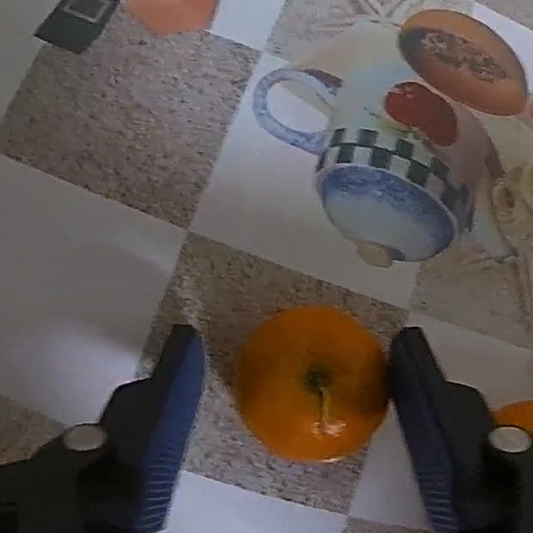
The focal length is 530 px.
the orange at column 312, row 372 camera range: 108 millimetres
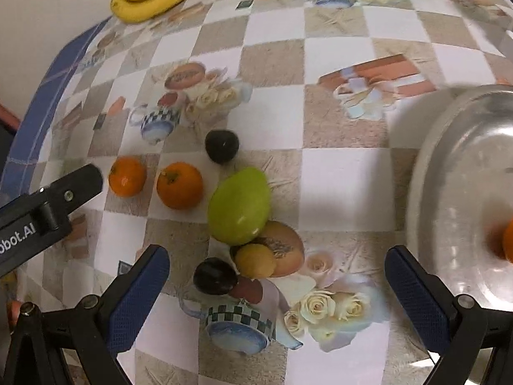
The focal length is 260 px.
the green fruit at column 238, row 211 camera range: 150 millimetres
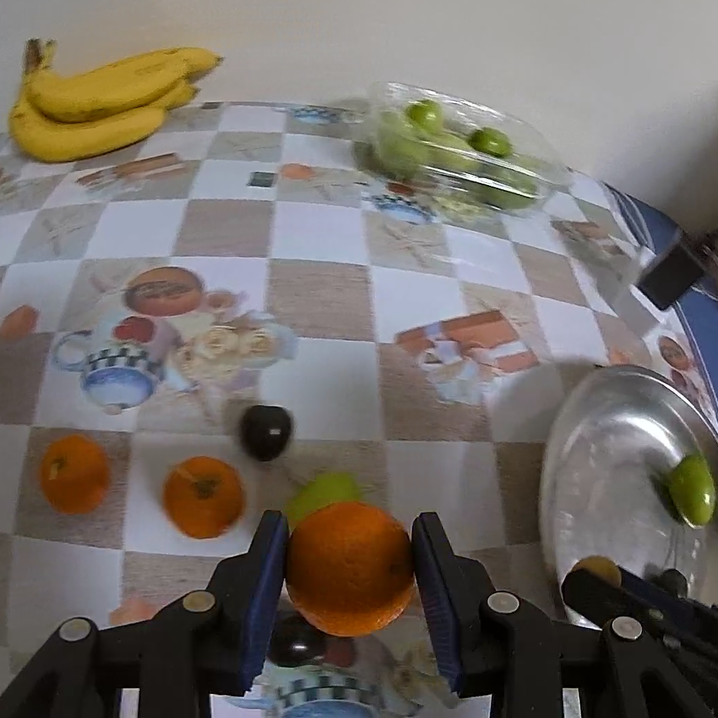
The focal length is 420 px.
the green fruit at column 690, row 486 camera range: 221 millimetres
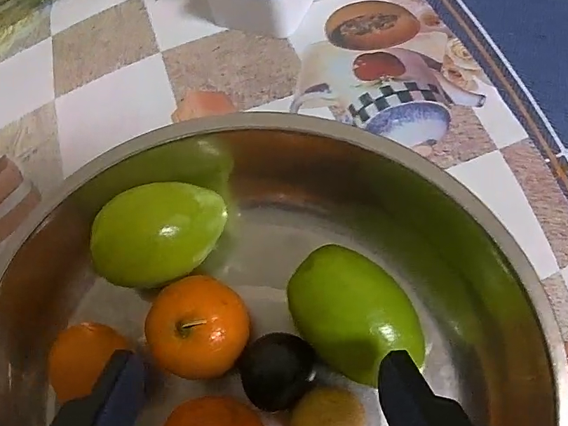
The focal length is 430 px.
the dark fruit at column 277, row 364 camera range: 137 millimetres
